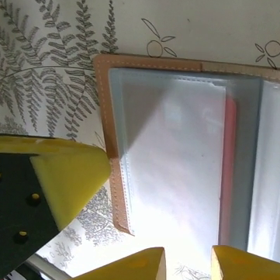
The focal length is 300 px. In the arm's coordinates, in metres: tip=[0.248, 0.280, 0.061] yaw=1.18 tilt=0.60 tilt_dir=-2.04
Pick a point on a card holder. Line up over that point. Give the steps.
Card holder: at (167, 169)
Spot straight below the gripper: (241, 203)
Error right in the picture ≈ -0.036 m
Error up in the picture ≈ 0.007 m
Picture right, in the arm's axes = (cos(yaw), sin(yaw)) = (cos(1.18), sin(1.18)) = (0.381, 0.925)
Picture up, in the arm's axes = (-sin(yaw), cos(yaw)) = (-0.925, 0.381)
Move = error right × picture right + error up × picture up = -0.036 × (0.381, 0.925) + 0.007 × (-0.925, 0.381) = (-0.020, -0.031) m
Goal = tip + move = (0.248, 0.280) + (-0.020, -0.031) = (0.228, 0.249) m
Distance to move = √((-0.020)² + (-0.031)²) = 0.037 m
Lined up before moving (within 0.02 m)? 0.037 ≥ 0.02, so no
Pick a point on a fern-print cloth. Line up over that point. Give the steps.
Fern-print cloth: at (36, 52)
Spot straight below the gripper: (241, 203)
Error right in the picture ≈ -0.138 m
Error up in the picture ≈ 0.052 m
Picture right, in the arm's axes = (cos(yaw), sin(yaw)) = (cos(1.18), sin(1.18)) = (0.381, 0.925)
Picture up, in the arm's axes = (-sin(yaw), cos(yaw)) = (-0.925, 0.381)
Move = error right × picture right + error up × picture up = -0.138 × (0.381, 0.925) + 0.052 × (-0.925, 0.381) = (-0.101, -0.108) m
Goal = tip + move = (0.248, 0.280) + (-0.101, -0.108) = (0.147, 0.172) m
Distance to move = √((-0.101)² + (-0.108)²) = 0.148 m
Lined up before moving (within 0.02 m)? 0.148 ≥ 0.02, so no
